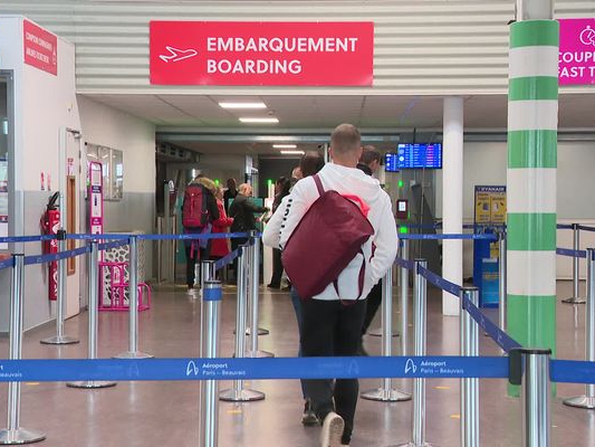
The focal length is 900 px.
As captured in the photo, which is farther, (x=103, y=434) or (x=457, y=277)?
(x=457, y=277)

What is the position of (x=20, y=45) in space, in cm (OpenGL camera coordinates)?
(-271, 175, -875)

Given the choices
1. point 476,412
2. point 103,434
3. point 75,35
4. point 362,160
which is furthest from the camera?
point 75,35

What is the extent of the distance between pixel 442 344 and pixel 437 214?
6916mm

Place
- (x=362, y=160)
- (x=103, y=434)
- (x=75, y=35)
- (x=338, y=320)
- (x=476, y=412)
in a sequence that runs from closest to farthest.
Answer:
(x=476, y=412), (x=338, y=320), (x=103, y=434), (x=362, y=160), (x=75, y=35)

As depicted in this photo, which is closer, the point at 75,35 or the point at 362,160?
the point at 362,160

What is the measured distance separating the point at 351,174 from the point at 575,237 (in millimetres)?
9008

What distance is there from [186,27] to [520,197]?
5.39m

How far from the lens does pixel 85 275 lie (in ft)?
35.9

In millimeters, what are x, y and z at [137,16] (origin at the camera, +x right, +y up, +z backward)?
(-1857, 2409, -10404)

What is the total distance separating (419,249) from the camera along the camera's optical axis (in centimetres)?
1421

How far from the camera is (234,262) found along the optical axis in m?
14.1

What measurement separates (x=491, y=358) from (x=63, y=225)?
7821mm

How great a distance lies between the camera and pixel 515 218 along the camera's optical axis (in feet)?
20.4

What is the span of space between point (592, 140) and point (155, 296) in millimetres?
7743

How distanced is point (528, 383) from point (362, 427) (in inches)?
117

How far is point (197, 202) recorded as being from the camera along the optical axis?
501 inches

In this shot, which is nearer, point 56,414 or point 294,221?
point 294,221

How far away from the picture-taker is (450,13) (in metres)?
10.4

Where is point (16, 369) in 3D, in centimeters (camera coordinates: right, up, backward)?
(-92, -48, -292)

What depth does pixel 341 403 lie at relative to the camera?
4.55 m

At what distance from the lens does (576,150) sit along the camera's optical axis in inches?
601

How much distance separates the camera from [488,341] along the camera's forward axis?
885 cm
